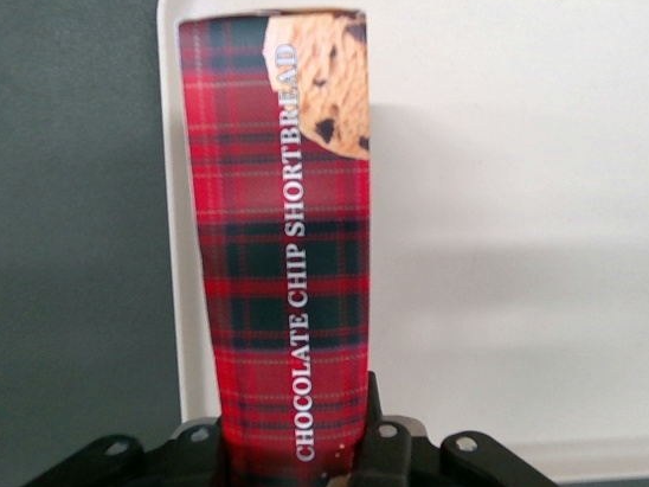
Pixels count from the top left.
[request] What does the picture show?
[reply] It shows a tartan box of chocolate chip shortbread between black gripper fingers, over a white tray-like surface.
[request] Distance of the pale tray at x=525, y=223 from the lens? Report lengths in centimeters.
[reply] 23.7 cm.
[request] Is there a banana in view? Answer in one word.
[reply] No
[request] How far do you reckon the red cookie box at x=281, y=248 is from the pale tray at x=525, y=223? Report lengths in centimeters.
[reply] 17.8 cm.
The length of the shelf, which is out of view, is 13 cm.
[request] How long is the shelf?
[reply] The shelf is 13 cm long.
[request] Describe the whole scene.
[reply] A black gripper holds a red and dark green tartan box labelled "CHOCOLATE CHIP SHORTBREAD", with a cookie pictured near the top. Behind it is a white tray-like surface with a rounded corner. A dark grey-green surface shows on the left.
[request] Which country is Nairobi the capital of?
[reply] Nairobi is the capital of Kenya.
